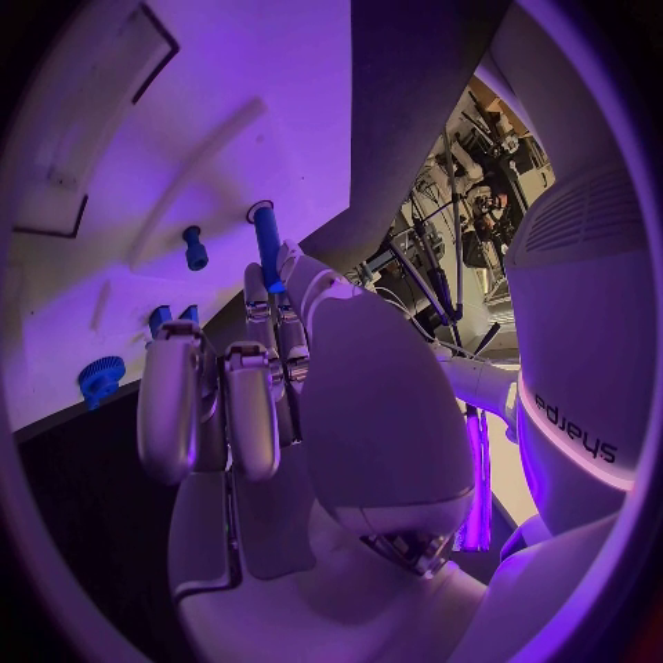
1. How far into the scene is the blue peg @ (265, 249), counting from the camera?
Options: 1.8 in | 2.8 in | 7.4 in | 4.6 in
4.6 in
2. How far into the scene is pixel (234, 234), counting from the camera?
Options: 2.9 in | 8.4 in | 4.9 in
4.9 in
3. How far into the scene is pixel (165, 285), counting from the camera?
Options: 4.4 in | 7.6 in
4.4 in
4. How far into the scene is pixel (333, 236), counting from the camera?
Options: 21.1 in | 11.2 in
11.2 in
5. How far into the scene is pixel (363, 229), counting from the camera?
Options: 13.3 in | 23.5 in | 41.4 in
13.3 in
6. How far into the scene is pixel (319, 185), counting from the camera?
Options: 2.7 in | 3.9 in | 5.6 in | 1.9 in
5.6 in
